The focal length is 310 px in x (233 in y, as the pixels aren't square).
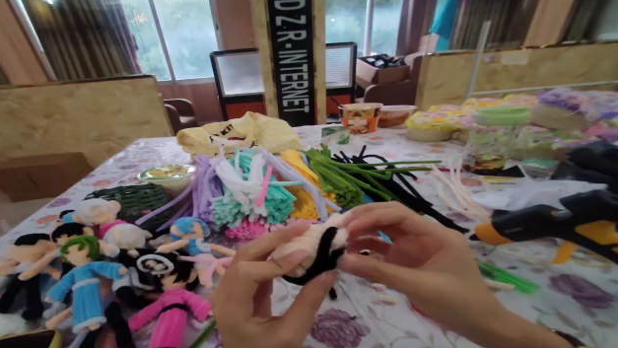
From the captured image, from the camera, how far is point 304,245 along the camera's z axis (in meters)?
0.187

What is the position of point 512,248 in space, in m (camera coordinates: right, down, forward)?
(0.252, 0.125, 0.407)

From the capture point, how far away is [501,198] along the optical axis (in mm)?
509

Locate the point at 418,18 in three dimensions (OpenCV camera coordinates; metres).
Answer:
(1.202, -2.287, 4.036)

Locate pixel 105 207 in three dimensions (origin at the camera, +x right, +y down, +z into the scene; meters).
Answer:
(-0.246, 0.053, 0.352)

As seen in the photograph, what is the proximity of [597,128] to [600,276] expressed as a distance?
1.948 feet

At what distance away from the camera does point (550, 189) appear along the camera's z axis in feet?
1.476

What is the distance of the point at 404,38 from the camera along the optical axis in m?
4.259

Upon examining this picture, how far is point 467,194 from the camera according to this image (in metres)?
0.555

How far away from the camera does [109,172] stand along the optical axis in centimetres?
80.0

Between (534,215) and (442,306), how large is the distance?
0.235 meters

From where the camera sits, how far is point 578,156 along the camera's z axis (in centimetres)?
50.3

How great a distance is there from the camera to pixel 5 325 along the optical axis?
261 mm

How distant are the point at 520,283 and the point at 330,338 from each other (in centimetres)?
21.5

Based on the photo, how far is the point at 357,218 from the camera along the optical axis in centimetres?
19.9
